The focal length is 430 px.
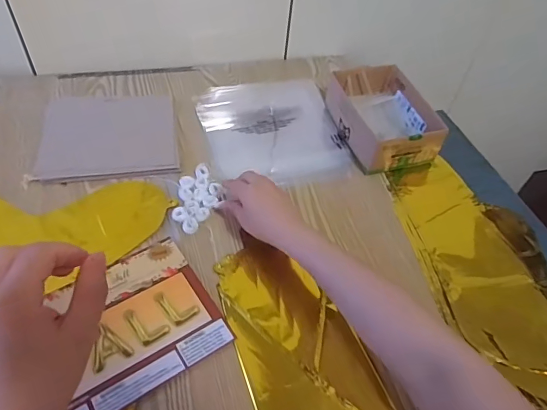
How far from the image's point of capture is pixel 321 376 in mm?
469

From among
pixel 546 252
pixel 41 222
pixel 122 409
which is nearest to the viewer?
pixel 122 409

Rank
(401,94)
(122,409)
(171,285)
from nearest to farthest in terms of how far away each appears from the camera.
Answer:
(122,409)
(171,285)
(401,94)

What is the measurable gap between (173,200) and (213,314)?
6.68 inches

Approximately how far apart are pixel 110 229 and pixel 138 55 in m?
0.35

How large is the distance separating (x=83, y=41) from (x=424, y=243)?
2.144 feet

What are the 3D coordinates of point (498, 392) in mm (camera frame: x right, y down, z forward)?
(176, 147, 336)

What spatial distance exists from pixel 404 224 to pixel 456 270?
9.4 cm

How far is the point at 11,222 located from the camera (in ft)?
1.84

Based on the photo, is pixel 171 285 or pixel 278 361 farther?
pixel 171 285

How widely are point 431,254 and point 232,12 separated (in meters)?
0.54

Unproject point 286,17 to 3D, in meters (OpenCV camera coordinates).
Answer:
(0.025, -0.359, 0.819)

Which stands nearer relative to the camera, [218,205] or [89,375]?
[89,375]

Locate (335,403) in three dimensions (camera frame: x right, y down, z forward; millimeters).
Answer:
(63, 203, 439)

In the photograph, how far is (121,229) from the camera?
0.63 m

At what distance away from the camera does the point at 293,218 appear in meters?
0.47

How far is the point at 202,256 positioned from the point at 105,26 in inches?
18.30

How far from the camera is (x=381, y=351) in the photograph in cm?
41.3

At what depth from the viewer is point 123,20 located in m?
0.74

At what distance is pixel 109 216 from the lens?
620 millimetres

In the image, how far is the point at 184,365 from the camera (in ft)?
1.50

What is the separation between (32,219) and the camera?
0.57 meters
